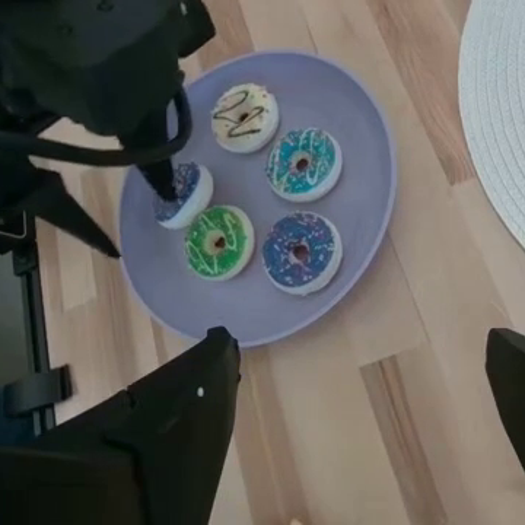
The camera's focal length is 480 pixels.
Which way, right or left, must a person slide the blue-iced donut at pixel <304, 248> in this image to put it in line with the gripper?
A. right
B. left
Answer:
A. right
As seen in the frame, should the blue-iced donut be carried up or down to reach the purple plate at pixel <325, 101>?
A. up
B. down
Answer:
A. up
